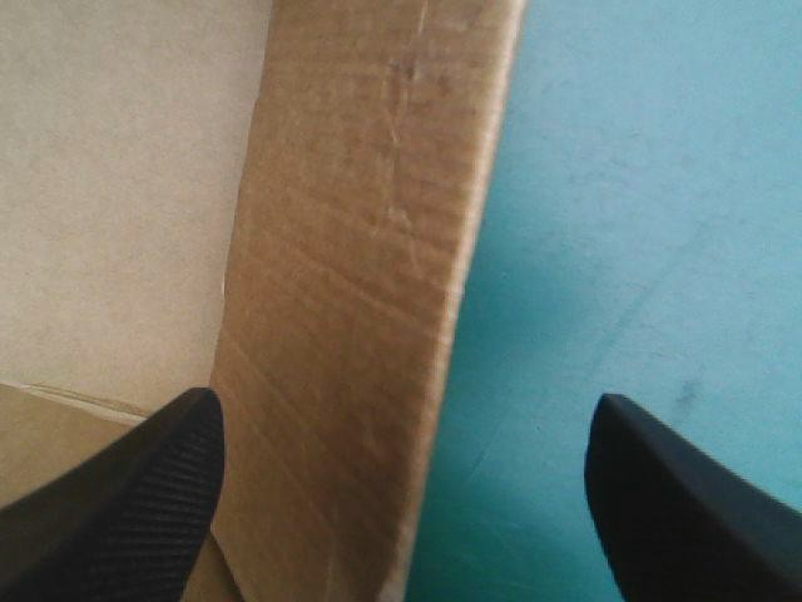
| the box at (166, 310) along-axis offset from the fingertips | 99 millimeters |
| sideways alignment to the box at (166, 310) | left 85 millimeters |
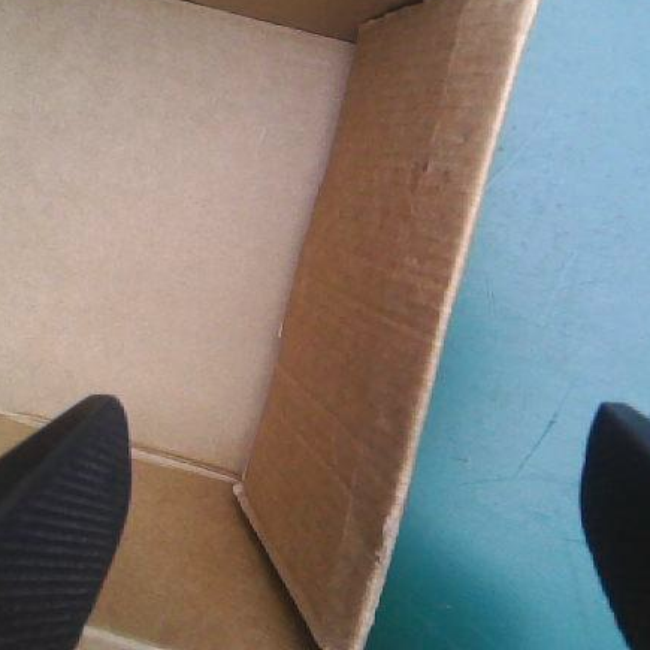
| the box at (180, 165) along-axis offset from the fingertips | 181 millimeters |
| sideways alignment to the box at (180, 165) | left 69 millimeters |
